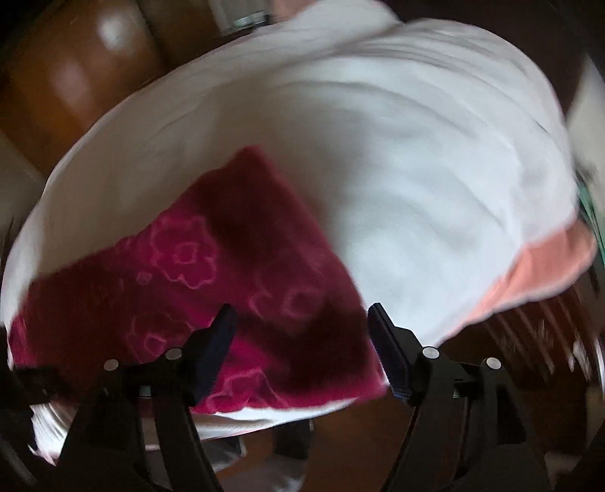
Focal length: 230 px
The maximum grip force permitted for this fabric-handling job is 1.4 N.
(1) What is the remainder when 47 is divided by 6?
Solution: The remainder is 5.
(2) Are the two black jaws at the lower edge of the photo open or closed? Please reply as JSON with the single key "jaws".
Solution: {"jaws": "open"}
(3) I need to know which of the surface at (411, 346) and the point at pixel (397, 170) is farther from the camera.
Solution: the point at pixel (397, 170)
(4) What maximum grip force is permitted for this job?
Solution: The maximum permitted grip force is 1.4 N.
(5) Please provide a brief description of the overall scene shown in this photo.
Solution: A dark pink or red cloth with an outlined floral pattern lies on a broad surface covered in white fabric. Part of a peach-coloured fabric is visible at the right, and brown, wood-like surfaces appear in the background. Black gripper parts are visible along the lower edge.
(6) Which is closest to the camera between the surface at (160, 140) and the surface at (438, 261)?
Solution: the surface at (438, 261)
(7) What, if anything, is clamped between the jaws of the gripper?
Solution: Nothing is clamped between the jaws of the gripper.
